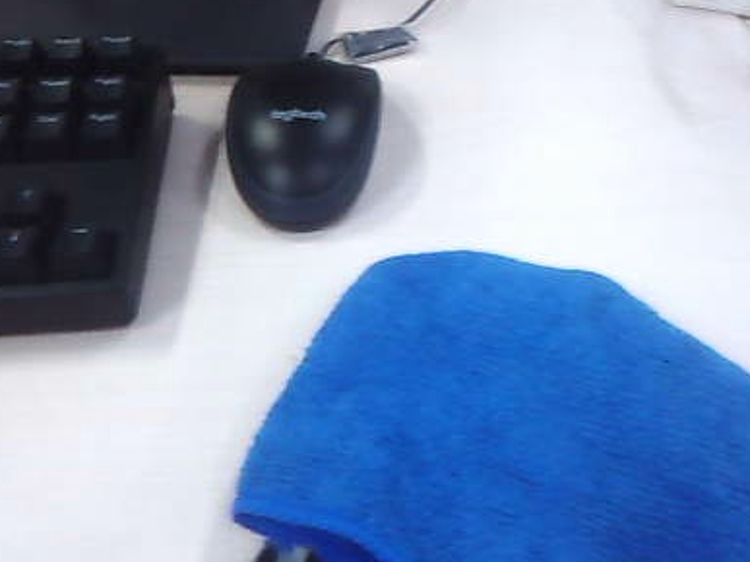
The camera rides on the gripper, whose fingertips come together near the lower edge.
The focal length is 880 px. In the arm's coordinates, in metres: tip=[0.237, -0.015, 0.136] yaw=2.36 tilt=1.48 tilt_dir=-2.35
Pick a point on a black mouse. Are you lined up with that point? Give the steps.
Black mouse: at (303, 138)
Where the gripper would land, going straight down: below the picture
Offset right in the picture ≈ -0.021 m
Offset up in the picture ≈ 0.220 m
Picture right, in the arm's axes = (cos(yaw), sin(yaw)) = (cos(2.36), sin(2.36)) = (-0.710, 0.704)
Picture up, in the arm's axes = (-sin(yaw), cos(yaw)) = (-0.704, -0.710)
Move = offset right * picture right + offset up * picture up = -0.021 * (-0.710, 0.704) + 0.220 * (-0.704, -0.710) = (-0.140, -0.171) m
Goal = tip + move = (0.237, -0.015) + (-0.140, -0.171) = (0.097, -0.186) m
Length of the move = sqrt((-0.140)^2 + (-0.171)^2) = 0.221 m
Lined up (within 0.02 m)? 0.221 >= 0.02, so no
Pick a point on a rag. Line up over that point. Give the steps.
Rag: at (611, 460)
Where the gripper would land, going straight down: below the picture
Offset right in the picture ≈ 0.065 m
Offset up in the picture ≈ 0.090 m
Picture right, in the arm's axes = (cos(yaw), sin(yaw)) = (cos(2.36), sin(2.36)) = (-0.710, 0.704)
Picture up, in the arm's axes = (-sin(yaw), cos(yaw)) = (-0.704, -0.710)
Move = offset right * picture right + offset up * picture up = 0.065 * (-0.710, 0.704) + 0.090 * (-0.704, -0.710) = (-0.110, -0.018) m
Goal = tip + move = (0.237, -0.015) + (-0.110, -0.018) = (0.127, -0.033) m
Length of the move = sqrt((-0.110)^2 + (-0.018)^2) = 0.111 m
Already lined up (within 0.02 m)? 0.111 >= 0.02, so no
